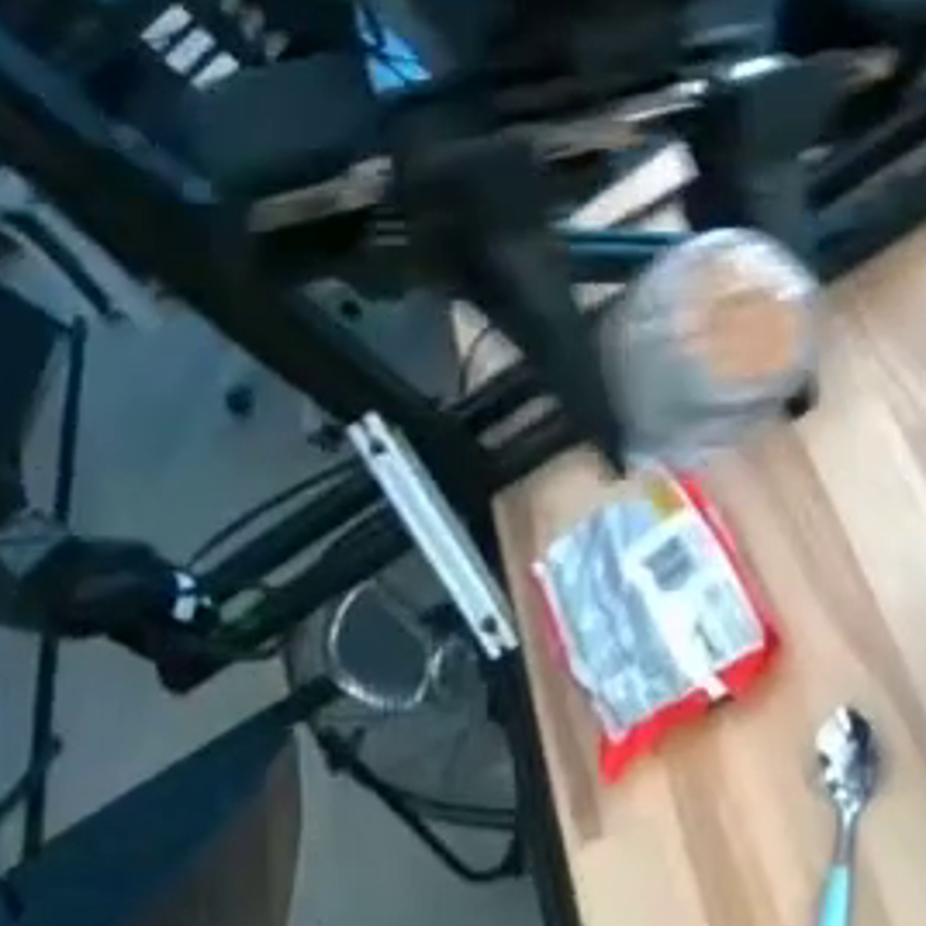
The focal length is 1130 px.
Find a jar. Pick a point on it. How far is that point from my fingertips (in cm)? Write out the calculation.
Where the fingertips would meet: at (641, 784), depth ≈ 10.9 cm
Jar: at (706, 326), depth ≈ 21.9 cm
Forward = object depth - fingertip depth = 21.9 - 10.9 = 11.0 cm
Right of the fingertips ≈ 2.4 cm
Down from the fingertips ≈ -7.1 cm
Straight-line distance = sqrt(forward^2 + right^2 + down^2) = sqrt(11.0^2 + 2.4^2 + (-7.1)^2) = 13.3 cm
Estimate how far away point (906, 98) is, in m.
0.601
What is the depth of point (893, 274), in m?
0.589
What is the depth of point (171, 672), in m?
0.779
